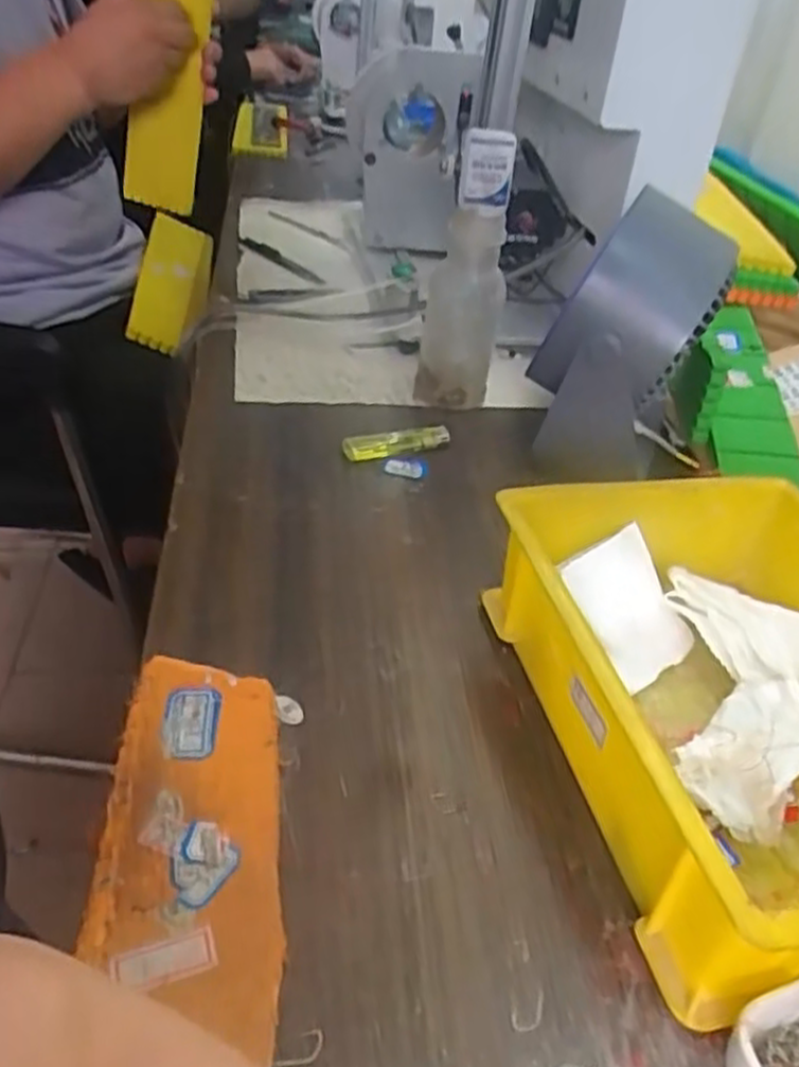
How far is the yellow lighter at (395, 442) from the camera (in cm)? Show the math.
Edges: (342, 452), (450, 437)
True size ≈ 7.9 cm
Size in the image = √((450 - 342)² + (452 - 437)²) = 109 px
Focal length ≈ 820 px
Depth = focal length · true size / size in the image = 820 · 7.9 / 109 = 59.4 cm
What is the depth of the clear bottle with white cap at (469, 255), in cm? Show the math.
Edges: (490, 128), (449, 409)
True size ≈ 21.0 cm
Size in the image = √((490 - 449)² + (409 - 128)²) = 284 px
Depth = focal length · true size / size in the image = 820 · 21.0 / 284 = 60.6 cm
